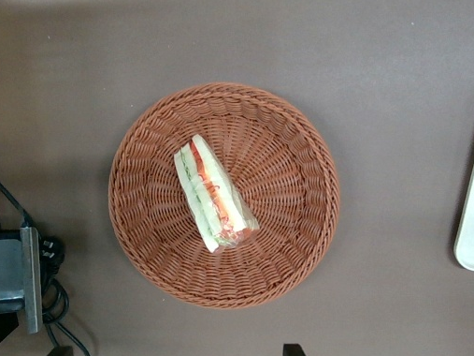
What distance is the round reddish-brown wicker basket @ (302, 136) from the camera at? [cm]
43.5 cm.

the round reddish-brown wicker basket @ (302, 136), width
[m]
0.290 m.

